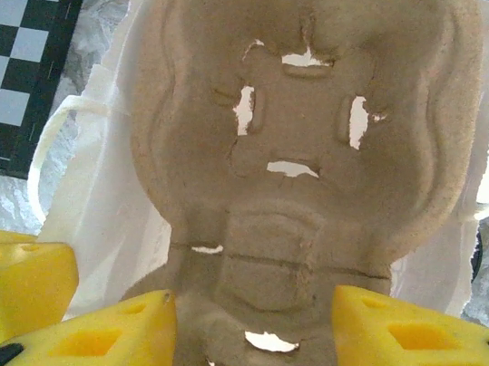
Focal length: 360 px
How far above or below the gripper's pointing line does the cardboard cup carrier seen at (303, 90) sit in the in-hand camera? -> Up 1.8 in
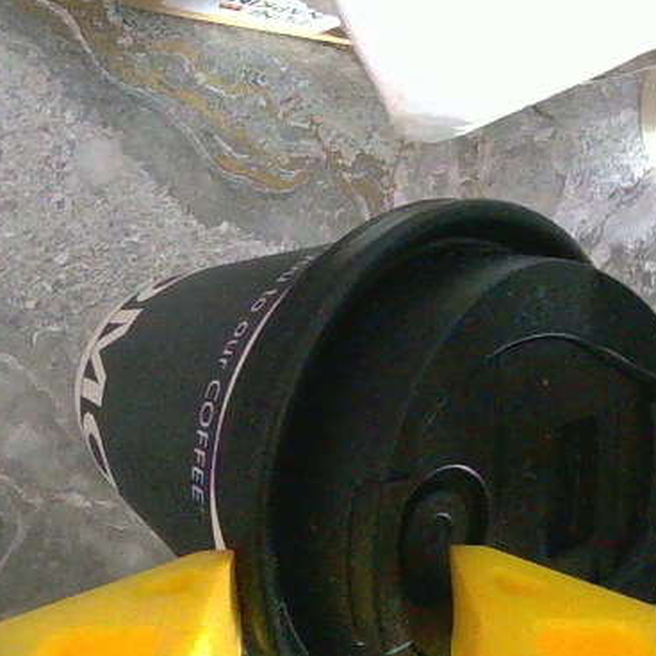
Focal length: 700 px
How far above or below the gripper's pointing line does the coffee seen at (448, 382) sit in the in-hand camera? -> Up 1.0 in
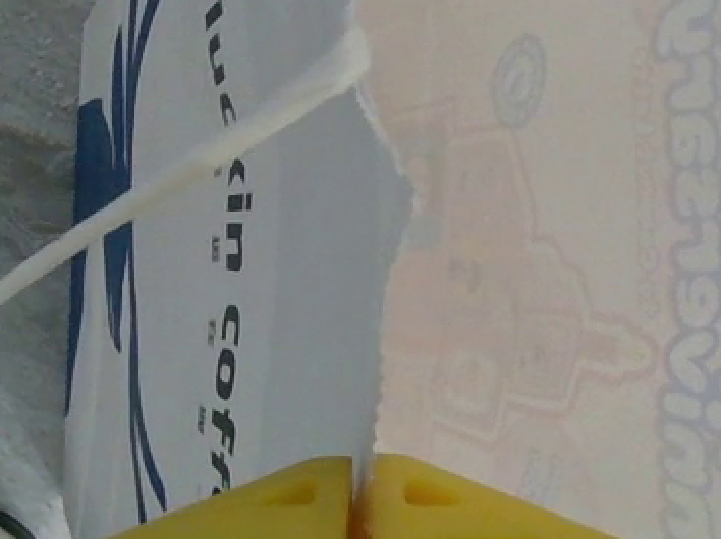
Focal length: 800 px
How far above or below the gripper's pointing line does the paper bag seen at (601, 118) sit in the in-hand camera? -> Up 0.6 in
